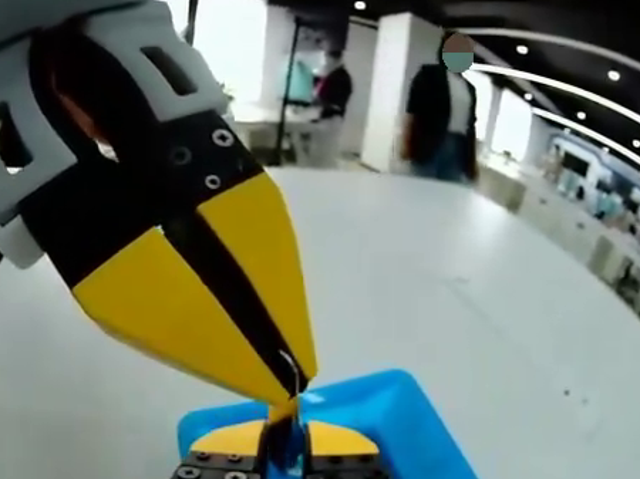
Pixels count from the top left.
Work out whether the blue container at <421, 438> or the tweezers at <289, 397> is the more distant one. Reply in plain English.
The blue container is more distant.
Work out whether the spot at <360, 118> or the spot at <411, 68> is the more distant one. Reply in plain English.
The spot at <360, 118> is more distant.
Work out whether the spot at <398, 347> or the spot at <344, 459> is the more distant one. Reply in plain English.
The spot at <398, 347> is more distant.
